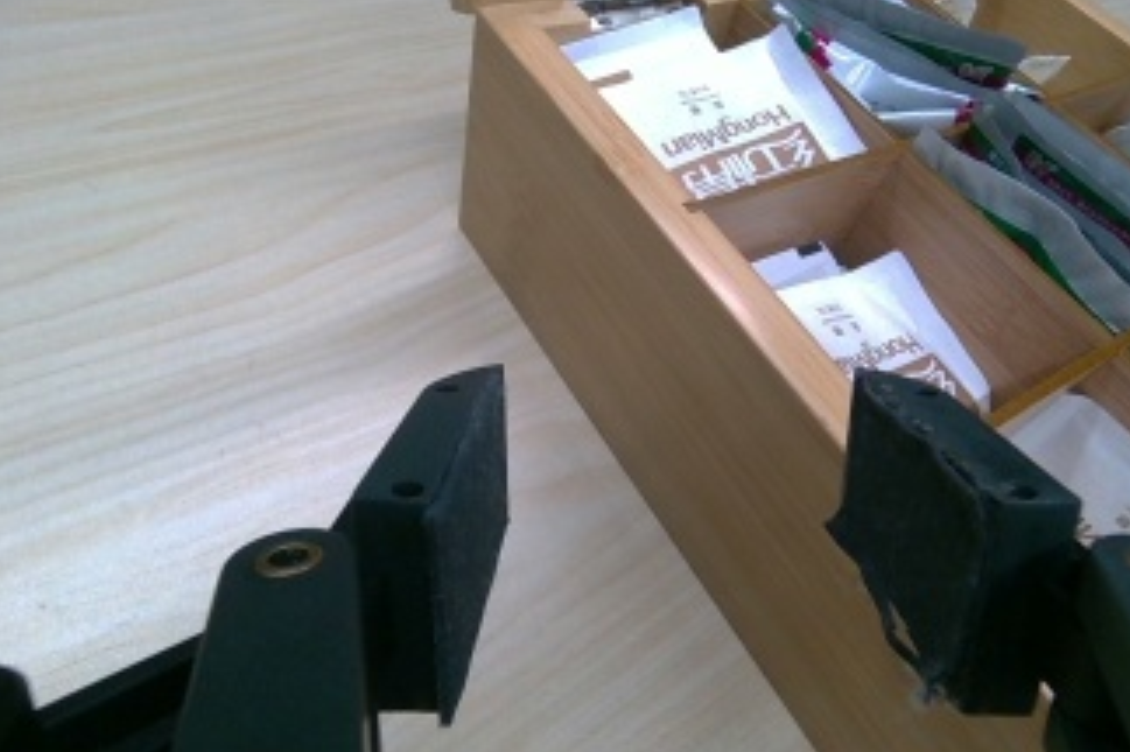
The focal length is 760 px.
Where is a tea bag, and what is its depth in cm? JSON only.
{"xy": [1033, 225], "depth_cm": 18.4}
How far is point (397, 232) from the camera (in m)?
0.239
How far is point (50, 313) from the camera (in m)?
0.197
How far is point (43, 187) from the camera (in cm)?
22.0
